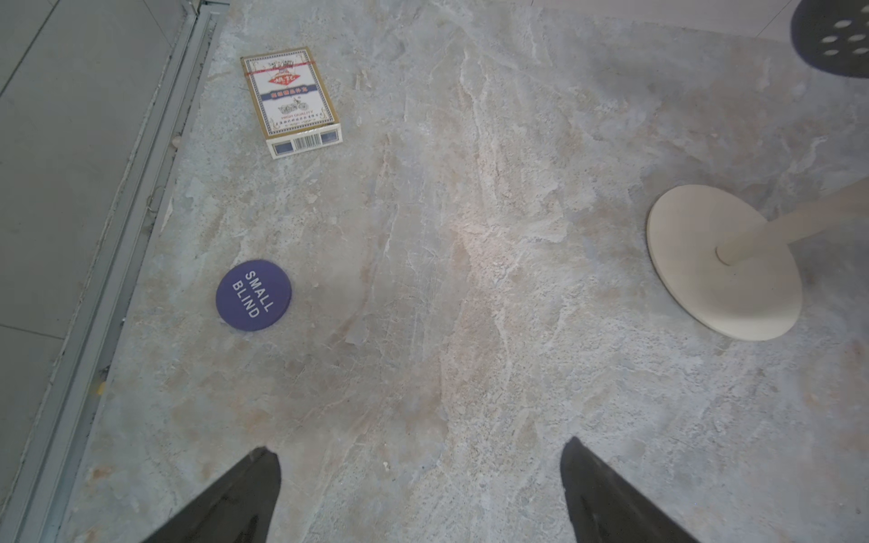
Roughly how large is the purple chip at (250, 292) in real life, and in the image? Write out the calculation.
Actual size ≈ 4.7 cm
Edge pixels: (229, 271), (278, 319)
Size in pixels = √((278 - 229)² + (319 - 271)²) = 69 px
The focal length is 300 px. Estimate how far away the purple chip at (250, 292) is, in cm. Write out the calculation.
Depth = focal length · actual size / size in pixels = 300 · 4.7 / 69 = 20.4 cm
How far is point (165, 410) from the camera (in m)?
0.18
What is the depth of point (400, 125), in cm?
27.3
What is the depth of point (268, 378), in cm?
18.9
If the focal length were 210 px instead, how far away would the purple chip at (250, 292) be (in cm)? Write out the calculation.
Depth = focal length · actual size / size in pixels = 210 · 4.7 / 69 = 14.3 cm
